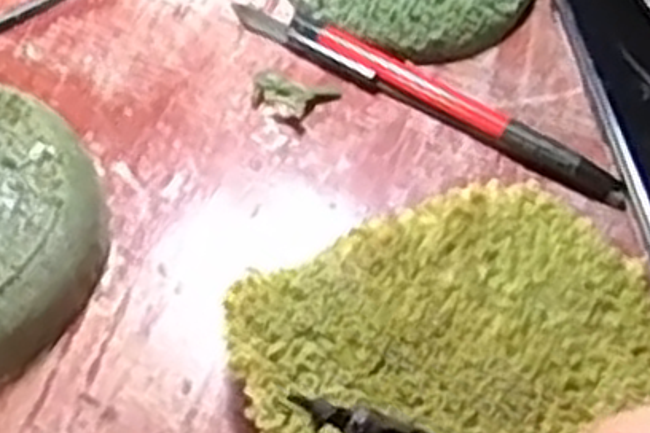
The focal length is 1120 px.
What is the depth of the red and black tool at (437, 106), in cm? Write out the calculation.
Edge pixels: (238, 4), (626, 197)
True span parallel to the image plane ≈ 16.9 cm
Apparent span = √((626 - 238)² + (197 - 4)²) = 433 px
Distance = focal length × true span / apparent span = 1120 × 16.9 / 433 = 43.7 cm
